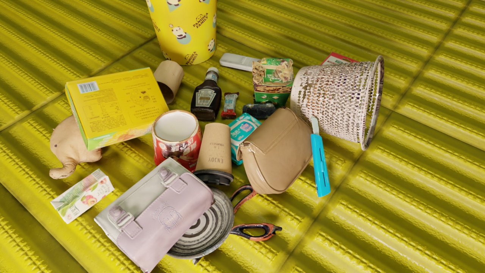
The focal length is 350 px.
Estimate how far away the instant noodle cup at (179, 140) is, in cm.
83.4
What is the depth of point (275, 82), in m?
0.914
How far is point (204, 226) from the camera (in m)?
0.722
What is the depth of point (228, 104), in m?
0.963
